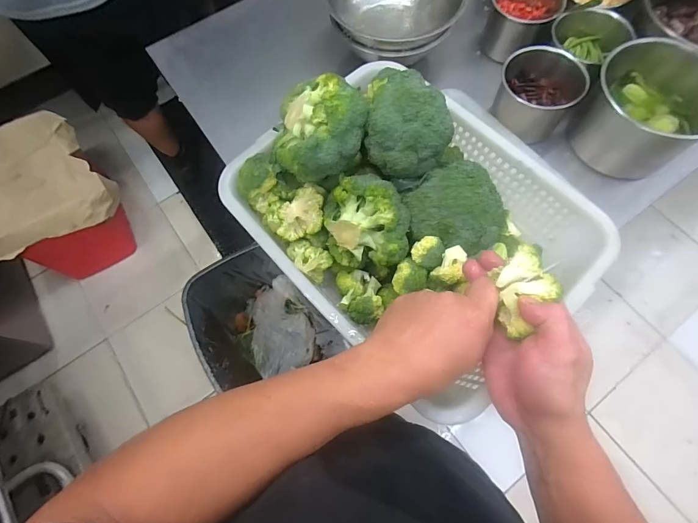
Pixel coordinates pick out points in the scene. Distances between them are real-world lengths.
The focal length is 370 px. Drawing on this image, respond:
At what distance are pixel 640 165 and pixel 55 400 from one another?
1.535m

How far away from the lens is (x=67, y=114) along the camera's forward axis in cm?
147.8

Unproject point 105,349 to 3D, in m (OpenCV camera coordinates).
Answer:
(-0.878, 0.318, 1.336)

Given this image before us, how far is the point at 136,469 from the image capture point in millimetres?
230

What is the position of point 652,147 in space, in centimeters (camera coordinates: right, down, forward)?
(45.1, -16.9, 55.1)

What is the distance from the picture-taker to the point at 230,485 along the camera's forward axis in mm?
236

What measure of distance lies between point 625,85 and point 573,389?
560mm

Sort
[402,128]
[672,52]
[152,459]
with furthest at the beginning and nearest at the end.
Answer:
[672,52]
[402,128]
[152,459]

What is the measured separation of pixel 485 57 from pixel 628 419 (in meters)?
1.285

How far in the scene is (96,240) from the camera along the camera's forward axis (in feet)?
4.156

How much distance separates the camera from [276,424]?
251 mm

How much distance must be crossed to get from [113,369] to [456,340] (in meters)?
1.424

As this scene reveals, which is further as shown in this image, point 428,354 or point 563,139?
point 563,139

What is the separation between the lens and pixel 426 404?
34.4 centimetres

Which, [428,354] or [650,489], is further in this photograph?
[650,489]

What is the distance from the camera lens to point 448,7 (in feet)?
2.070

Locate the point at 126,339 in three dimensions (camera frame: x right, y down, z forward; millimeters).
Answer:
(-811, 284, 1352)

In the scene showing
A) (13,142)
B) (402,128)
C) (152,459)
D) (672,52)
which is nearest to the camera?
(152,459)

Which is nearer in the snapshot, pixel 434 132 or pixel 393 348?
pixel 393 348

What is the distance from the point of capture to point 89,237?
1237 mm

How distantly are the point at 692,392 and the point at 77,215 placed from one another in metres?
2.080

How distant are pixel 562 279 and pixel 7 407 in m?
1.405

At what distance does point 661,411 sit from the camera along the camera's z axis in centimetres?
125.8
